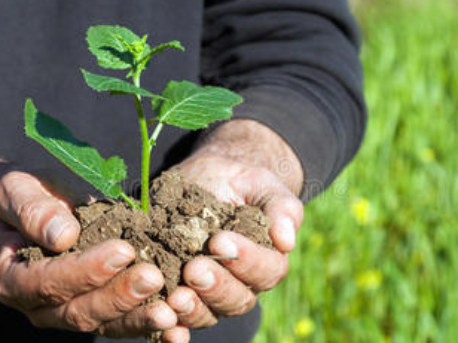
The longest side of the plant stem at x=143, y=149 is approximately 9.1 cm.
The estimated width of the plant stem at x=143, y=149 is 0.5 cm.
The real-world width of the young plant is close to 12.6 cm.
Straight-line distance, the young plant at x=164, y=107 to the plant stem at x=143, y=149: 4.0 cm.
